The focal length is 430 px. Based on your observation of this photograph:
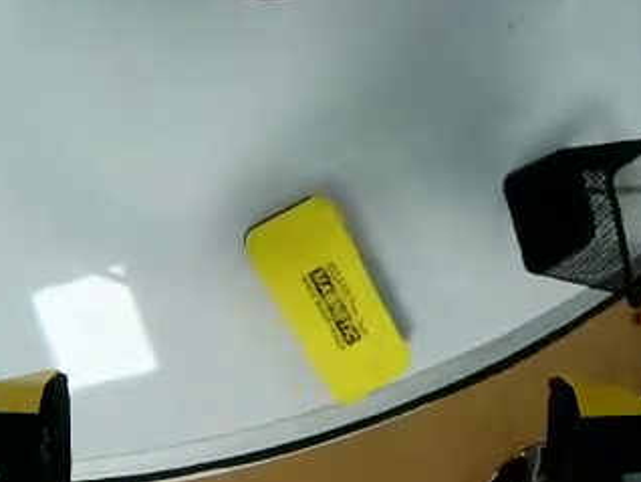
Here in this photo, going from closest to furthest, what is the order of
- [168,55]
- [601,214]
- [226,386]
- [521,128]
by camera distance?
[601,214] → [168,55] → [226,386] → [521,128]

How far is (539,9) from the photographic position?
0.841 feet

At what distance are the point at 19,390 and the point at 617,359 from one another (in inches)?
70.59

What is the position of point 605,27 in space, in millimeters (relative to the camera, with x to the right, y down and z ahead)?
(250, -176, 272)

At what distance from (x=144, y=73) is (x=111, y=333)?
0.493 feet

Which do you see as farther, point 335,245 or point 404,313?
point 404,313

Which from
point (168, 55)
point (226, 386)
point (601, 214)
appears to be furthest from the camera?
point (226, 386)

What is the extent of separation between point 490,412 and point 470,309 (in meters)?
1.15

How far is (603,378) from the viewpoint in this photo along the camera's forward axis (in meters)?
1.30

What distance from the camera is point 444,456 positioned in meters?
1.18

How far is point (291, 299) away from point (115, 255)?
0.332 feet

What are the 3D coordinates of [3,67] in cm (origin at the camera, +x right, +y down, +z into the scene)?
(-19.6, -10.1, 19.1)

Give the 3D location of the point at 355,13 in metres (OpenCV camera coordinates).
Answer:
(0.022, -0.137, 0.231)

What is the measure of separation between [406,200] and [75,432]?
25.7 cm

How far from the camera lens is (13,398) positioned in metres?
0.07

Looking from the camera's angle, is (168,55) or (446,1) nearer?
(168,55)

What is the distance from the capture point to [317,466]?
1.10 metres

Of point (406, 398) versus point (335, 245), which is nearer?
point (335, 245)

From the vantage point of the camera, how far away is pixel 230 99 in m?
0.22

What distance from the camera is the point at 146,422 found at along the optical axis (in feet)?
0.75

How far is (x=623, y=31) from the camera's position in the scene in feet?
0.91

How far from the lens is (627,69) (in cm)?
28.0

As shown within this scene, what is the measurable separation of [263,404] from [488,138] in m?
0.22
